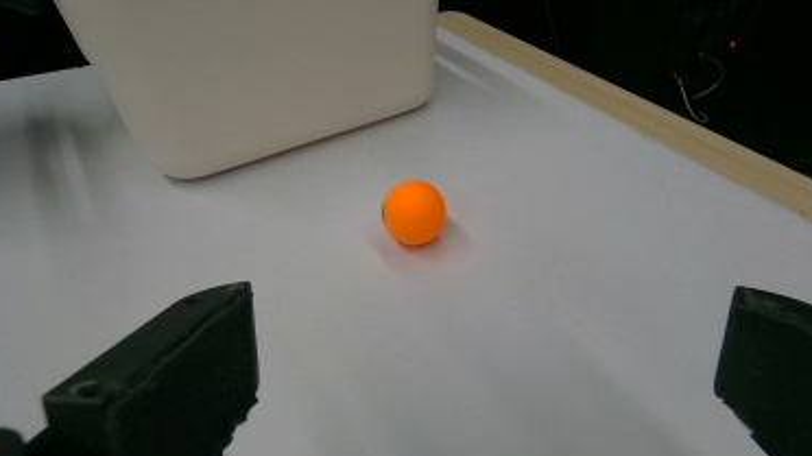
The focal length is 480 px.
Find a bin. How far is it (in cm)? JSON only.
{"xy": [249, 75], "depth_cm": 31.7}
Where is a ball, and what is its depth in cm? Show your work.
Location: (413, 210)
Opposite edges: (414, 180), (414, 247)
Size in pixels = 247 - 180 = 67 px
Actual size ≈ 4.1 cm
Distance = focal length * actual size / size in pixels = 480 * 4.1 / 67 = 29.4 cm
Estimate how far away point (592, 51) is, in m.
1.35
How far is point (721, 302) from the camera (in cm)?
26.8
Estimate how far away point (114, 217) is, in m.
0.33
